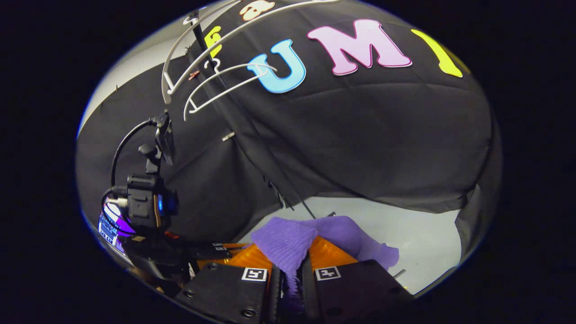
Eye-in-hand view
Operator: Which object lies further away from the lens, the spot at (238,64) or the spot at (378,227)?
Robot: It would be the spot at (378,227).
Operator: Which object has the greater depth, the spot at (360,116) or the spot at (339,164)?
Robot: I'd go with the spot at (339,164).
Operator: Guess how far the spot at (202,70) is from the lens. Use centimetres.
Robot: About 66.9 cm from the camera.
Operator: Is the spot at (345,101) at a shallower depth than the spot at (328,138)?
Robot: yes
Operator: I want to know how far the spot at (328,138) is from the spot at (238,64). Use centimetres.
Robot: That's roughly 71.2 cm.
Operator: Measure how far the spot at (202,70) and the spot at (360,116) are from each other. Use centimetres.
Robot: Roughly 109.0 cm.
